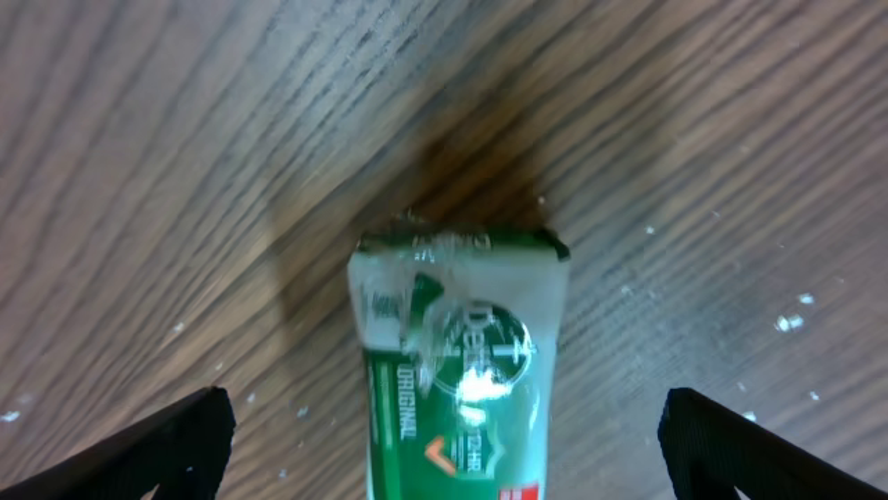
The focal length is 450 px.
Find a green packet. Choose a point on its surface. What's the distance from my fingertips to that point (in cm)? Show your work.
Where the fingertips would meet: at (439, 413), depth ≈ 9.5 cm
Green packet: at (458, 292), depth ≈ 11.0 cm
Ahead = object depth - fingertip depth = 11.0 - 9.5 = 1.5 cm
Right of the fingertips ≈ 0.5 cm
Down from the fingertips ≈ -2.4 cm
Total distance = sqrt(ahead^2 + right^2 + down^2) = sqrt(1.5^2 + 0.5^2 + (-2.4)^2) = 2.9 cm
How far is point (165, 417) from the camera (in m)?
0.077
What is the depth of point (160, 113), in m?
0.125
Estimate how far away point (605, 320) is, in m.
0.143
